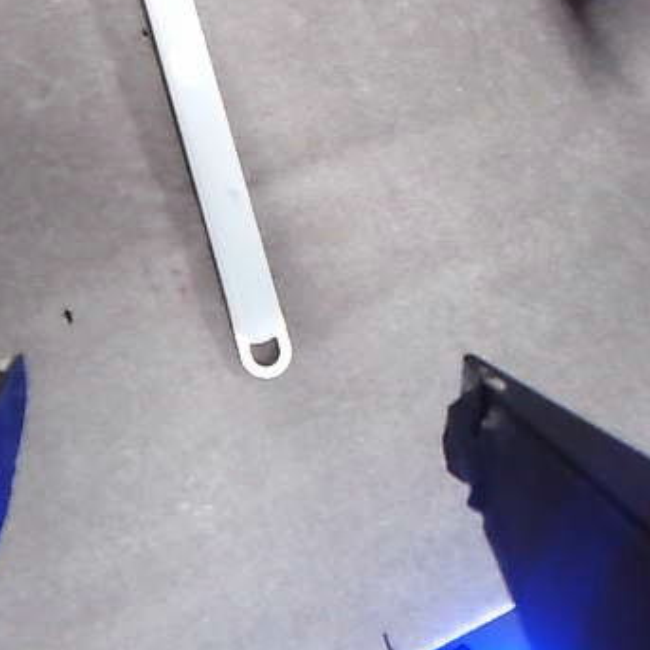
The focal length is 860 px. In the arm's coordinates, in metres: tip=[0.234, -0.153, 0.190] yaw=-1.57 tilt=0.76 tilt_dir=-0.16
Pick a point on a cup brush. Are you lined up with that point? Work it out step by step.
Cup brush: pixel (199, 137)
Going straight down, the gripper lands at: (161, 485)
Error right in the image ≈ 0.009 m
Error up in the image ≈ 0.127 m
Image right, in the arm's axes = (cos(yaw), sin(yaw)) = (cos(-1.57), sin(-1.57)) = (0.001, -1.000)
Image up, in the arm's axes = (-sin(yaw), cos(yaw)) = (1.000, 0.001)
Move = error right · image right + error up · image up = 0.009 · (0.001, -1.000) + 0.127 · (1.000, 0.001) = (0.127, -0.009) m
Target = tip + move = (0.234, -0.153) + (0.127, -0.009) = (0.361, -0.162) m
Length of the move = √(0.127² + (-0.009)²) = 0.127 m
Lined up (within 0.02 m)? 0.127 ≥ 0.02, so no
